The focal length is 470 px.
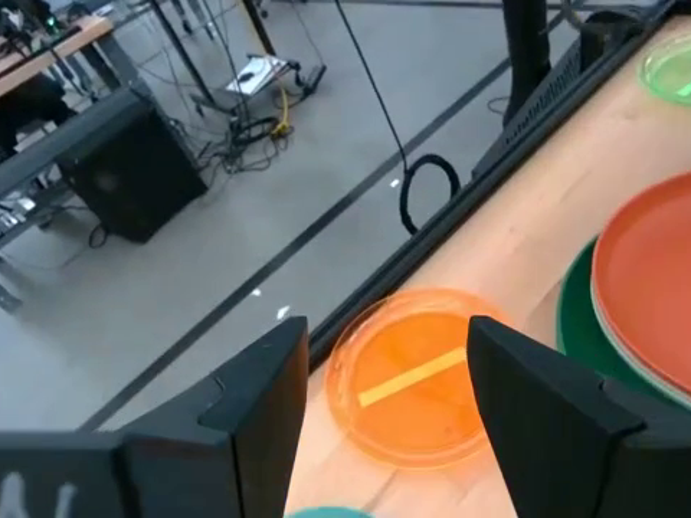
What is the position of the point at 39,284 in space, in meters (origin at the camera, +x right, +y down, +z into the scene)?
(-1.492, 0.123, 2.250)

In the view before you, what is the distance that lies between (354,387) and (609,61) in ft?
1.65

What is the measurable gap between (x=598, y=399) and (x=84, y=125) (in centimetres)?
243.9

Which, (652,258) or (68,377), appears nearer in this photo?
(652,258)

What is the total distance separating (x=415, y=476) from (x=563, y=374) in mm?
274

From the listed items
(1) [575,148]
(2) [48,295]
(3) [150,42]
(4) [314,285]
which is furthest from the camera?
(3) [150,42]

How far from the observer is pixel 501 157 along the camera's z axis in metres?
0.49

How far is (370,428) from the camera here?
0.35 meters

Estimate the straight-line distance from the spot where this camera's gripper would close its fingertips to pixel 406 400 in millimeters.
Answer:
265

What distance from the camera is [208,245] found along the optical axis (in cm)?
203.8

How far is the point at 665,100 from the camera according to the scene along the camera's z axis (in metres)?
0.50

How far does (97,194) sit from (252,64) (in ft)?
4.15

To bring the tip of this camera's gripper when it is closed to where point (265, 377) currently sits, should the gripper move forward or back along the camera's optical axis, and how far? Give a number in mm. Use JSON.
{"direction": "back", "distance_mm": 36}

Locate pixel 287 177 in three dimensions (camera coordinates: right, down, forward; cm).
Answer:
(-27.6, -38.4, 220.9)

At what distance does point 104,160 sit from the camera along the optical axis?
6.506 ft

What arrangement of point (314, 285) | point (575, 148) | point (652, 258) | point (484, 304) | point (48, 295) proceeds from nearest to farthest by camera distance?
point (652, 258)
point (484, 304)
point (575, 148)
point (314, 285)
point (48, 295)

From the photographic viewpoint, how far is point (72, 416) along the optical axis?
5.252ft

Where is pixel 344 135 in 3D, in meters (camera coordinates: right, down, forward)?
(-0.004, -0.608, 2.311)

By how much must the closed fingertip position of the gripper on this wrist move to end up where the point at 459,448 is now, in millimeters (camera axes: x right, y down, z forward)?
(69, 110, 208)

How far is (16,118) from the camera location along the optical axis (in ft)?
6.98

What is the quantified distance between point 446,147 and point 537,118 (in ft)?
5.06

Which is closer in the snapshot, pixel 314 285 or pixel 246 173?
pixel 314 285

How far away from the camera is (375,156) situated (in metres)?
2.11

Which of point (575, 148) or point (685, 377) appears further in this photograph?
point (575, 148)

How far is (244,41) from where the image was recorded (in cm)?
322.8

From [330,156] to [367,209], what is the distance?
48.8 cm

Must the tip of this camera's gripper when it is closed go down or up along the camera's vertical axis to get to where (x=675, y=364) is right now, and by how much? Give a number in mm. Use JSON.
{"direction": "down", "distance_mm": 41}
